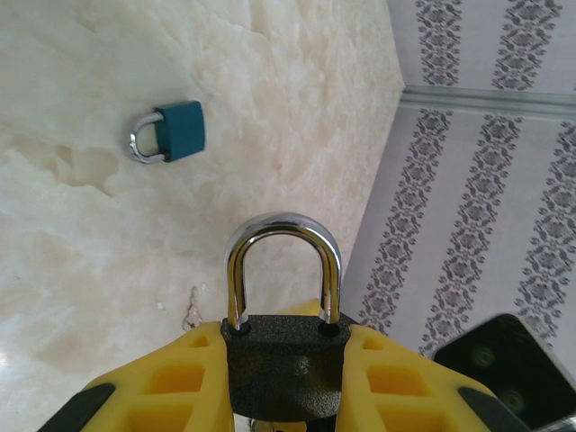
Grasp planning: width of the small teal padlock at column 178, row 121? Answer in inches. 1.4
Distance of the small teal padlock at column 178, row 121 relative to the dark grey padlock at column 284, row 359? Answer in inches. 7.9
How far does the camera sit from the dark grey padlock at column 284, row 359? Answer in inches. 3.1
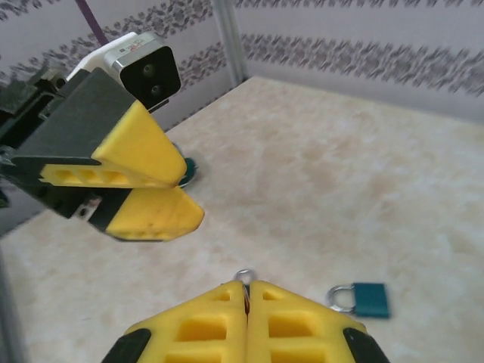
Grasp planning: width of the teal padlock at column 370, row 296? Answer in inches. 1.4
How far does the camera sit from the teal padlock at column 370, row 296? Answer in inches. 12.4
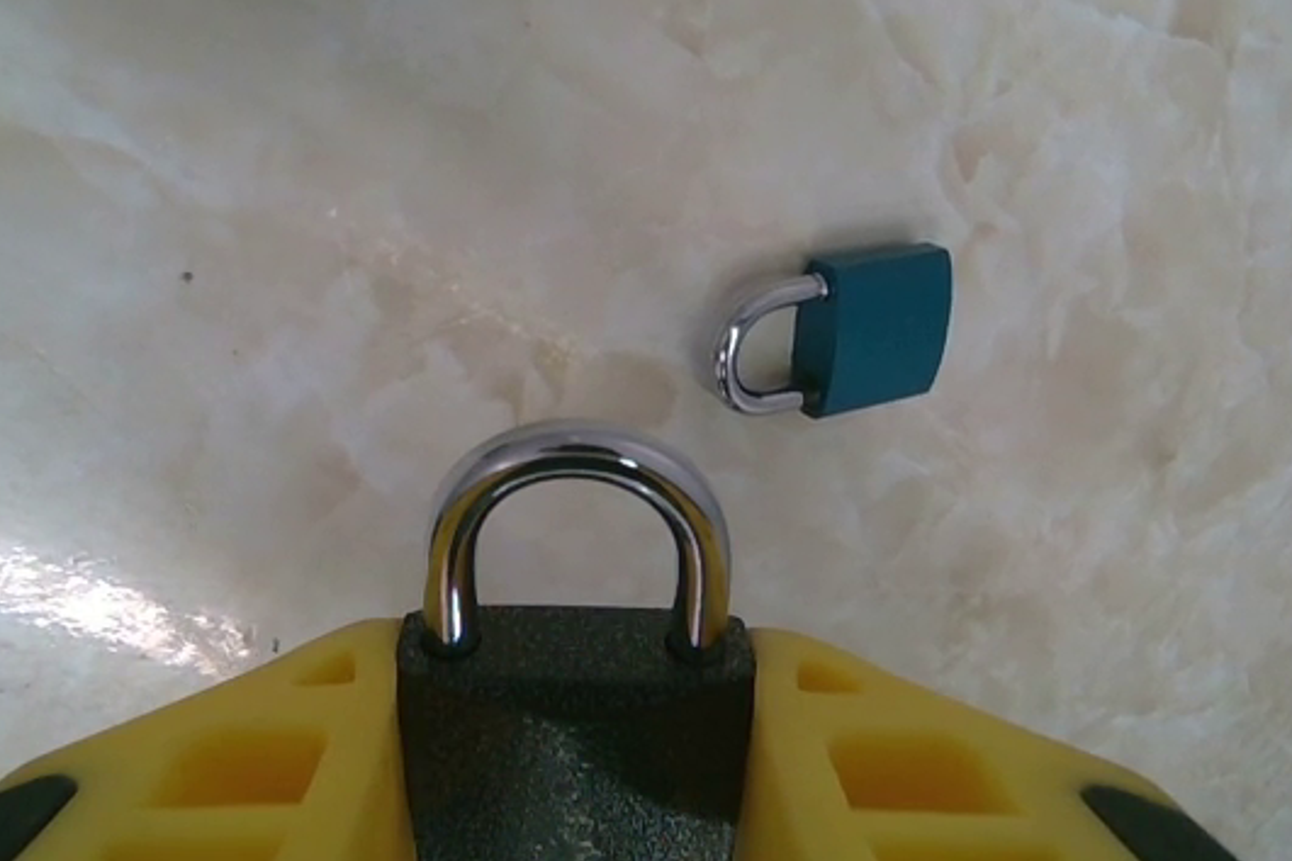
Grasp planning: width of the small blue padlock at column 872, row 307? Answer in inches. 1.4
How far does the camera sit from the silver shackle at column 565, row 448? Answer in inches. 3.3
